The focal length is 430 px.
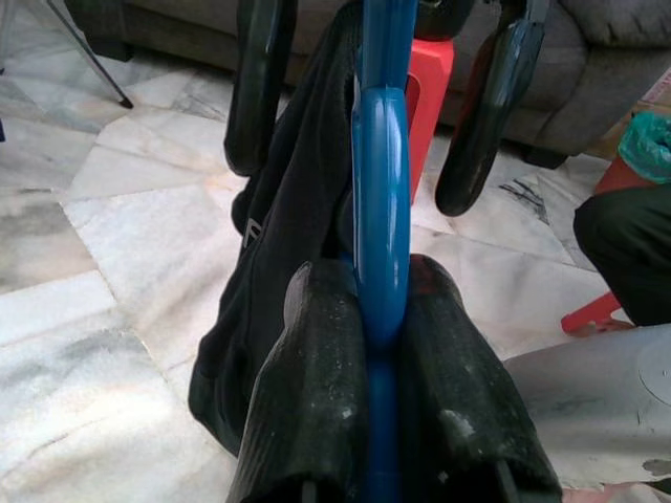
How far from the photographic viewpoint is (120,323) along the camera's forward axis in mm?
847

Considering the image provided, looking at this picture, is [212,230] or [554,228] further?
[554,228]

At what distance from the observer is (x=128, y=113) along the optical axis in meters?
1.24

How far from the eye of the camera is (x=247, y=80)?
0.13 metres

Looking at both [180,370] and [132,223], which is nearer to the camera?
[180,370]

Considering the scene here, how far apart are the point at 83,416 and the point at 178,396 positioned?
0.16 metres

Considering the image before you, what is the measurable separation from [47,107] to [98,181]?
13.94 inches

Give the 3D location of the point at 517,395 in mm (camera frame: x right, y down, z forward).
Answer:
(26, 21, 61)

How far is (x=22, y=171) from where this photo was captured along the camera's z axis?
40.54 inches

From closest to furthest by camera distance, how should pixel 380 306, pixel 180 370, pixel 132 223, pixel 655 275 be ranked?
pixel 380 306
pixel 655 275
pixel 180 370
pixel 132 223

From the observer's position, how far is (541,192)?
4.660 ft

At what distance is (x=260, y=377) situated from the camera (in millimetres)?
63

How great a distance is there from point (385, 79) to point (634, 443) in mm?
274

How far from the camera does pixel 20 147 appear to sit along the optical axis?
1.08 meters

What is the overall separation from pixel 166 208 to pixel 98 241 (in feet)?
0.58

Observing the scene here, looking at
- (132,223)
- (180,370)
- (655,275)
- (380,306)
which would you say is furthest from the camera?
(132,223)

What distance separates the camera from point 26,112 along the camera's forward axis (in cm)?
115.9

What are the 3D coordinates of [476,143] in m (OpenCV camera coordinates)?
(0.045, -0.037, 0.139)

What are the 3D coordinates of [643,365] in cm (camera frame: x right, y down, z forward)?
(17.9, 6.6, 24.8)

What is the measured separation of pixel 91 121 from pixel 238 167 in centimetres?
129.8

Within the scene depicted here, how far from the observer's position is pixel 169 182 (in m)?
1.11

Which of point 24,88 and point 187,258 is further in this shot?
point 24,88

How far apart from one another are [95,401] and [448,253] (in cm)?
87.9
